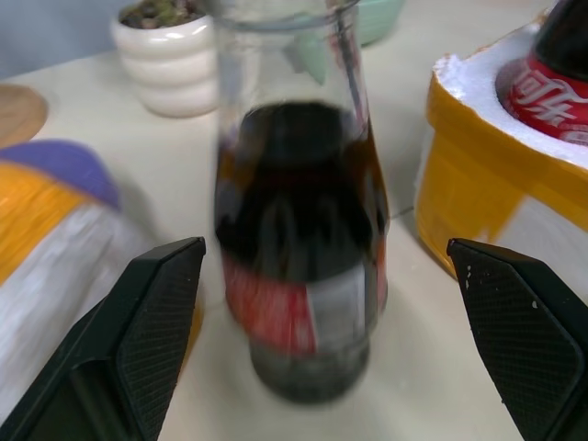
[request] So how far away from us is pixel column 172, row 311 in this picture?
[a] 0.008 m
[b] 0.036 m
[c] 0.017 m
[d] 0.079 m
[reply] [d]
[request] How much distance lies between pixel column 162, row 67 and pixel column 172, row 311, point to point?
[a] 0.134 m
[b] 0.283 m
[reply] [b]
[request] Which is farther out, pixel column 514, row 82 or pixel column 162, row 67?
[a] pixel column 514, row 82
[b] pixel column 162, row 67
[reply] [b]
